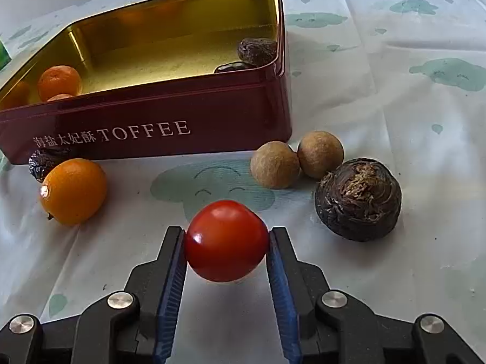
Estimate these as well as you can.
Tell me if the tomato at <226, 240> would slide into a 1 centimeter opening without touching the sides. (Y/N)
N.
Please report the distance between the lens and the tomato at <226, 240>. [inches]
4.2 inches.
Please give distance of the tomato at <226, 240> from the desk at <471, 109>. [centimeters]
18.2 centimeters.
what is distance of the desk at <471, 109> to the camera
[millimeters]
173 millimeters.
